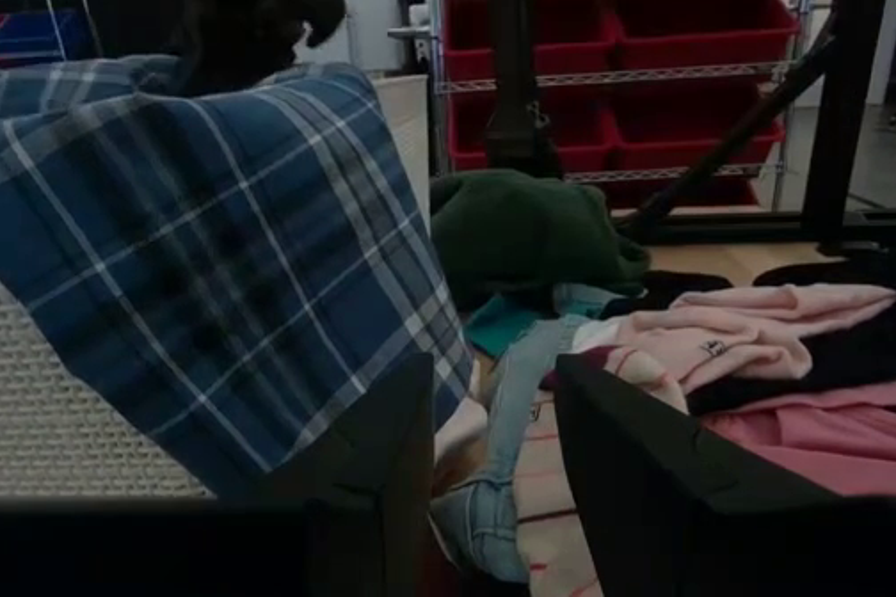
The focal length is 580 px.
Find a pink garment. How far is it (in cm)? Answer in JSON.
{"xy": [726, 333], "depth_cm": 22.9}
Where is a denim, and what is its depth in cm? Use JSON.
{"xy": [473, 509], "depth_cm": 24.9}
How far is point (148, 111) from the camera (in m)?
0.13
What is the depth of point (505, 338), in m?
0.50
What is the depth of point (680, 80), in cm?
205.9
